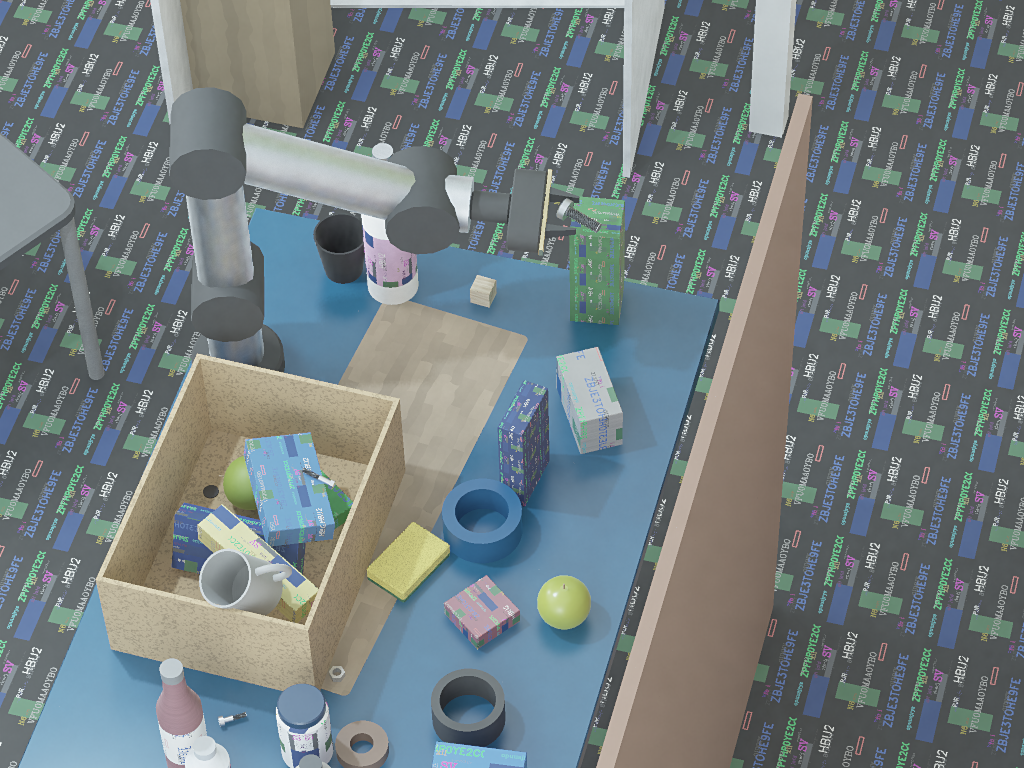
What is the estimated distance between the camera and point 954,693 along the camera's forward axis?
5.303 metres

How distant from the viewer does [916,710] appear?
5.285 m

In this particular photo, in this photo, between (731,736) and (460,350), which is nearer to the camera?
(460,350)

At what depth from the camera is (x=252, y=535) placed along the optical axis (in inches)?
173.35

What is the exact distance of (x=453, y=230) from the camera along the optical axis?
176.38 inches

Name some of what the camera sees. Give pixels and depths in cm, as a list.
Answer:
- box (248, 542): 439.7 cm
- jar (303, 724): 421.6 cm

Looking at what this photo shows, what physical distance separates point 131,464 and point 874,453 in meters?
1.297

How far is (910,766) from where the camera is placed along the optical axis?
5220 millimetres

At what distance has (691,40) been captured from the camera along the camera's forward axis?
6.219 m

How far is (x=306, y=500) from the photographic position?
442.9cm

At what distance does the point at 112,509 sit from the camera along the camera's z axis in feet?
18.264

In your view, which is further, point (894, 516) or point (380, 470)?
point (894, 516)

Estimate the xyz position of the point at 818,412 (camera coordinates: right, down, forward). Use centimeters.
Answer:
(54.0, 5.0, 566.3)

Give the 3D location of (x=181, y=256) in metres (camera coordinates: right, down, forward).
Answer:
(-0.607, -0.234, 5.913)

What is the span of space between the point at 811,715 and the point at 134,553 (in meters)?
1.361

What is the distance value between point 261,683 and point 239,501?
0.283m

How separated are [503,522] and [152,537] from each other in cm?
49.4

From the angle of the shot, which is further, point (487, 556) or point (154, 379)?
point (154, 379)
